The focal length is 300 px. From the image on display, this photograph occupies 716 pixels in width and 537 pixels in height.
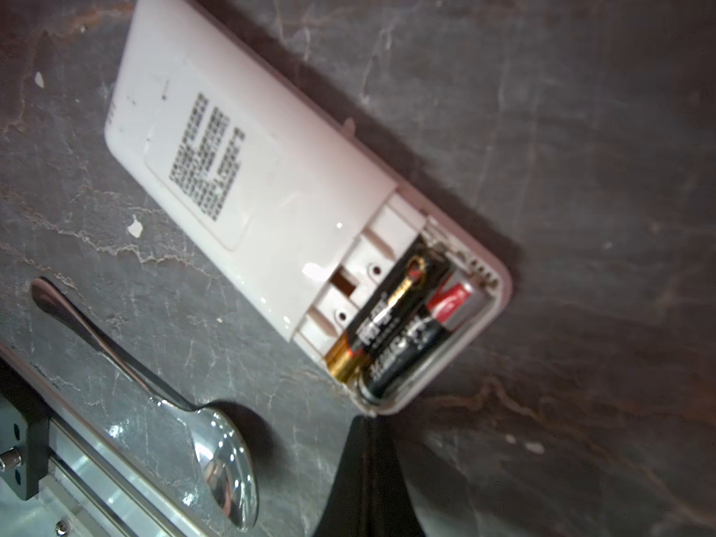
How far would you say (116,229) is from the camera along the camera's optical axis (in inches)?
5.20

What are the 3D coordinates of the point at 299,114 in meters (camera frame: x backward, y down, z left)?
(-0.073, -0.035, 0.014)

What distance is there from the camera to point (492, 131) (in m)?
0.07

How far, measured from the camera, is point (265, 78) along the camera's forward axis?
7.6 cm

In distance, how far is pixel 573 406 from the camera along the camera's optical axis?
0.247 ft

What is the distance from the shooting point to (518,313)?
0.250 feet

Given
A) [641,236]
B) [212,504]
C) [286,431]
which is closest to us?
[641,236]

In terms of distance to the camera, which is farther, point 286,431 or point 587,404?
point 286,431

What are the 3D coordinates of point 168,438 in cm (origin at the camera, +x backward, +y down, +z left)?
(-14.4, 7.4, 8.8)

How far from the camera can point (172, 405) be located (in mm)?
133

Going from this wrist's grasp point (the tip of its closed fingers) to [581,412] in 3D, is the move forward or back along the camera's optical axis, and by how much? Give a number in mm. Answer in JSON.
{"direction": "back", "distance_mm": 21}

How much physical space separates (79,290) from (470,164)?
0.18m

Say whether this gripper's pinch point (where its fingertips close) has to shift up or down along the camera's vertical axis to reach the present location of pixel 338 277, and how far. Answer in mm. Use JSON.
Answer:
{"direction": "up", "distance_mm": 46}

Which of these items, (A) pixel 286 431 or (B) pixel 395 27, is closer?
(B) pixel 395 27

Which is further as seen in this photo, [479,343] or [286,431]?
[286,431]

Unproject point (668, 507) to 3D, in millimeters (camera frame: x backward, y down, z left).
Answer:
(-71, 53, -74)

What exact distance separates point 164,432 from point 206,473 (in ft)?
0.12

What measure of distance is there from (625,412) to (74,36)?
0.721 feet

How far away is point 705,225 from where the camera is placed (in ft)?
0.20

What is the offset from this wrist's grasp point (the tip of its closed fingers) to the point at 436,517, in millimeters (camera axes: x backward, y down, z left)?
(-1, 25, -24)

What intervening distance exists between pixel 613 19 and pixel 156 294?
16.4cm

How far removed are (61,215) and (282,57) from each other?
0.14 meters

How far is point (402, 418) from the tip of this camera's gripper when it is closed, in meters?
0.01

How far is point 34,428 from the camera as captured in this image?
18.0 cm

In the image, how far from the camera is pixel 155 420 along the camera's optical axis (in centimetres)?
14.5

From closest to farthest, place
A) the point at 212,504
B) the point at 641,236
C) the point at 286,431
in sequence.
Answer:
the point at 641,236 < the point at 286,431 < the point at 212,504

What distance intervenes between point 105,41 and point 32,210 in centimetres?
9.6
